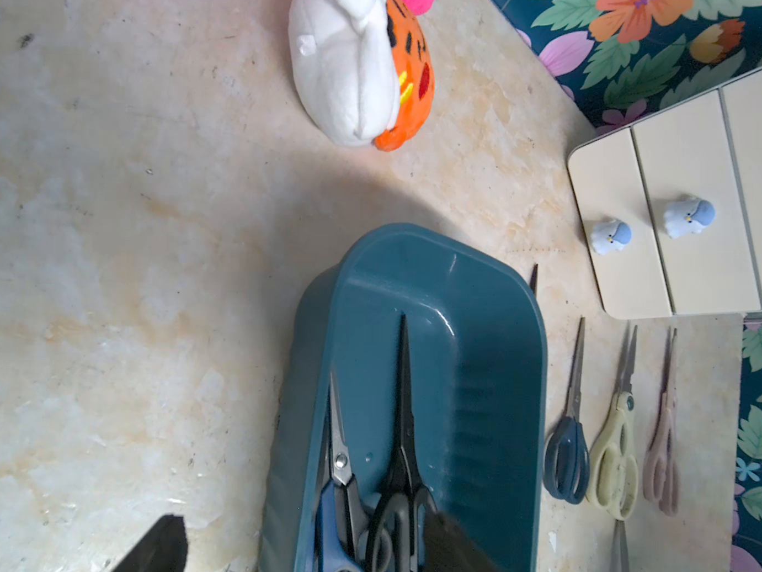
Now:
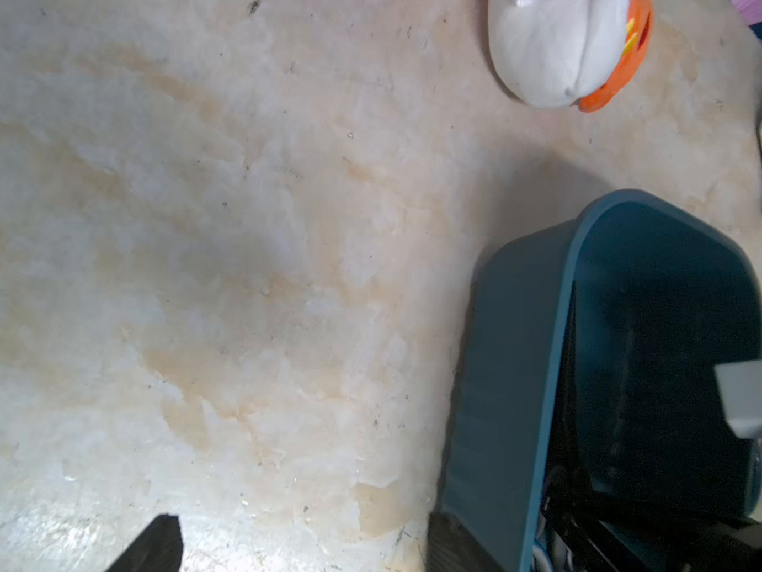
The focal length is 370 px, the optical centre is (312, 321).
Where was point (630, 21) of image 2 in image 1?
[402, 74]
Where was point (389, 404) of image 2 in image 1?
[206, 441]
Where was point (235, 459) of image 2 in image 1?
[12, 521]
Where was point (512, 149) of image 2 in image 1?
[332, 182]
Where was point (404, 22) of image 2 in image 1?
[208, 62]
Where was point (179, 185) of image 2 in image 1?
out of view
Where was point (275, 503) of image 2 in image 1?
[67, 563]
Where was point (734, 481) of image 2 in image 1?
[530, 479]
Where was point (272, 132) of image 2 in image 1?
[52, 169]
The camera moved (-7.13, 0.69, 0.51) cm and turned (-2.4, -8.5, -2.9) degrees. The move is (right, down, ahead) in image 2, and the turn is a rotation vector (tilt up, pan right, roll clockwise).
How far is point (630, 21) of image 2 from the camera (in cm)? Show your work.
Same point in image 1: (402, 74)
Lens distortion: small, but non-square pixels can throw off triangulation
Depth by eye: about 18.0 cm
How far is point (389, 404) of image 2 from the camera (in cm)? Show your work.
Same point in image 1: (206, 441)
Lens distortion: small, but non-square pixels can throw off triangulation
Depth by eye: about 20.2 cm
